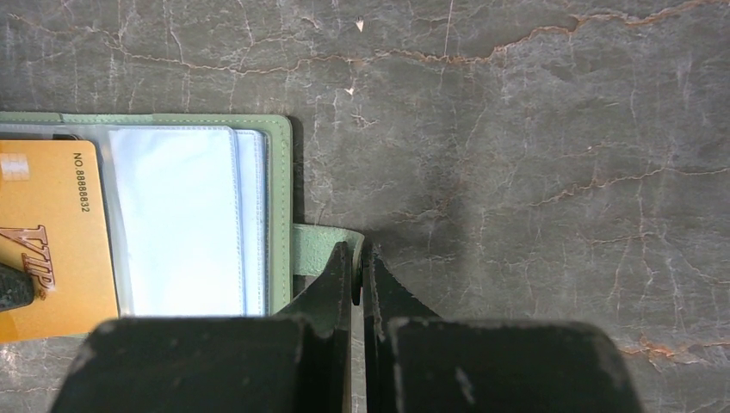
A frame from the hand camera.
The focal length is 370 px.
(1) How far is it from the point at (624, 224) over to the point at (258, 196) in cm? Format: JSON
Solution: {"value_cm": 14.1}
(2) How far is it from the point at (195, 85) over to the point at (718, 157) in cm? Format: JSON
Solution: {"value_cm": 19.8}
(3) How far is it from the point at (115, 224) over to the point at (683, 336) in cm? Format: JSON
Solution: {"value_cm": 23.5}
(4) Need depth of the point at (195, 85) from the camera. Report lengths in cm. Format: JSON
Solution: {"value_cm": 15.0}
(5) How far does the camera sit from the point at (56, 351) in cm? Format: JSON
Solution: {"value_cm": 18.2}
(6) Is the point at (258, 196) more distant from the camera than 8 centimeters? Format: JSON
Solution: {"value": true}
(7) Depth to the point at (683, 336), please. Report lengths in cm. Format: JSON
Solution: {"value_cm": 14.5}
(8) Estimate the extra distance from the camera to the point at (115, 224) compared with the point at (718, 157). Report lengths in cm. Format: JSON
Solution: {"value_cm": 2.5}
